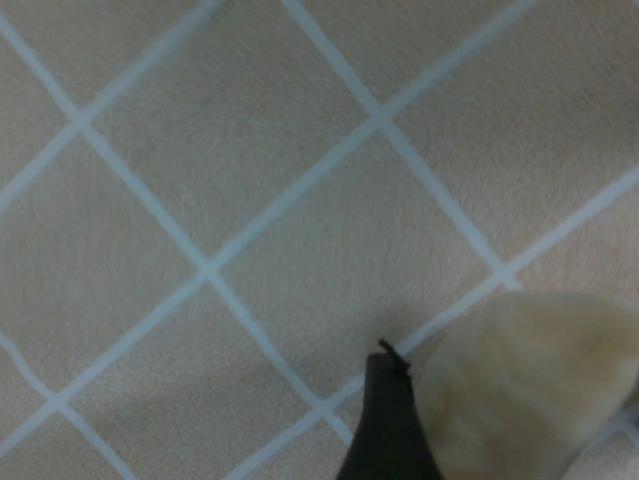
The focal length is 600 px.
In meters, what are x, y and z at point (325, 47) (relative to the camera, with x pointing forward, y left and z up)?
(0.126, -0.001, 0.040)

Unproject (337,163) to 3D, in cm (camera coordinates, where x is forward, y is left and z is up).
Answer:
(13.0, -0.4, 1.7)

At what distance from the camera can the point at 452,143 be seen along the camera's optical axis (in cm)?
12.7

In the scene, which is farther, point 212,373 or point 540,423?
point 212,373

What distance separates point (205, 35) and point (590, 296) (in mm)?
96

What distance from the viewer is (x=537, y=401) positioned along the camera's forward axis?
120 mm

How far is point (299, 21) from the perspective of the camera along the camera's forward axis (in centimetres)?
12.6

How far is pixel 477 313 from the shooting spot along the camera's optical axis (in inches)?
5.13

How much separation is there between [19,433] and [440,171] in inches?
4.80

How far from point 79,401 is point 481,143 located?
112 millimetres

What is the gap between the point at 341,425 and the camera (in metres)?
0.140

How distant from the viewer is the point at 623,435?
4.72 inches

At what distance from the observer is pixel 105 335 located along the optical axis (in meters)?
0.143

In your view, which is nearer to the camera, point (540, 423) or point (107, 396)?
point (540, 423)

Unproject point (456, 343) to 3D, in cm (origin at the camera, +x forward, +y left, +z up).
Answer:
(12.6, -2.8, -2.2)

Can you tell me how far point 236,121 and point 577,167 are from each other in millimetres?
72

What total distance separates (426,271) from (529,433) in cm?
3.8

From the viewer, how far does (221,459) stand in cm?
14.5

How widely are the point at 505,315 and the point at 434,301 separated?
0.053 feet

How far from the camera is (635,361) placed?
0.116m
